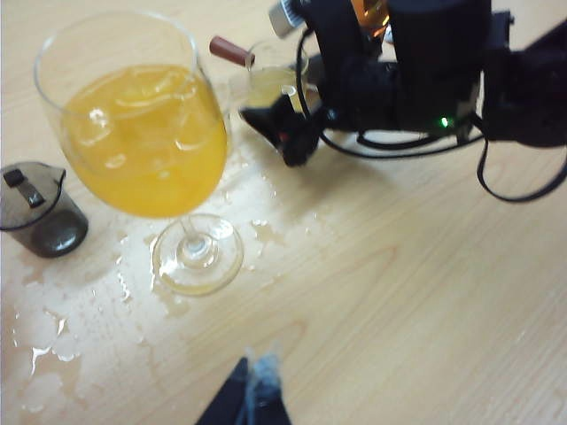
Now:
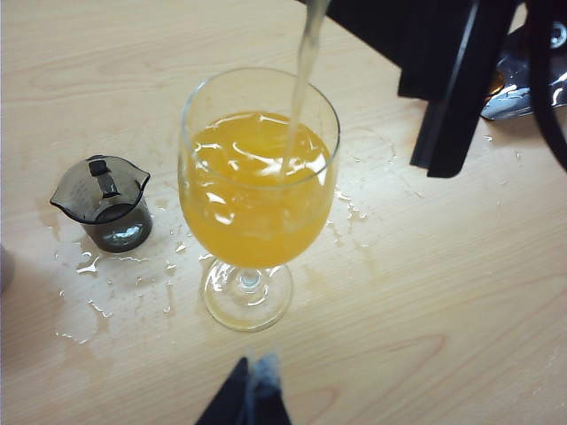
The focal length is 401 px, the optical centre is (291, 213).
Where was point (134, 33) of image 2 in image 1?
[27, 48]
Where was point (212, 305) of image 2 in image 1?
[167, 280]
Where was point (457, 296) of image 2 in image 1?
[399, 208]
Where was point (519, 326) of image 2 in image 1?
[462, 219]
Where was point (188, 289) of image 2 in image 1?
[139, 272]
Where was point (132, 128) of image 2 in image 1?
[46, 138]
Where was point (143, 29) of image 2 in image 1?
[36, 42]
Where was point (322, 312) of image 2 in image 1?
[276, 256]
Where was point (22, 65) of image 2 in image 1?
out of view
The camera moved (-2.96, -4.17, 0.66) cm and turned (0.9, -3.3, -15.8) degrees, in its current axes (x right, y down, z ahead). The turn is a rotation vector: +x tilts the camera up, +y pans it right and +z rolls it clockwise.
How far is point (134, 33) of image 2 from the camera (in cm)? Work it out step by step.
In image 1: (27, 48)
Lens distortion: small
Without the rotation = (27, 48) rotated by (-0.9, 3.3, 15.8) degrees = (112, 0)
Disparity in y = 0 - 33 = -33 px
Pixels from centre = 0 - 213 = -213 px
Depth = (focal length × move down - pixels from centre × move ahead) / disparity = (401 × (-4.17) - (-213) × 0.66) / (-33) = (-1672.17 - (-140.58)) / (-33) = -1531.59 / (-33) = 46.4 cm
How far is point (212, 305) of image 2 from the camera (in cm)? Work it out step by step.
In image 1: (167, 280)
Lens distortion: small
Without the rotation = (167, 280) rotated by (-0.9, 3.3, 15.8) degrees = (177, 253)
Disparity in y = 253 - 305 = -52 px
Pixels from centre = 253 - 213 = 40 px
Depth = (focal length × move down - pixels from centre × move ahead) / disparity = (401 × (-4.17) - 40 × 0.66) / (-52) = (-1672.17 - 26.4) / (-52) = -1698.57 / (-52) = 32.7 cm
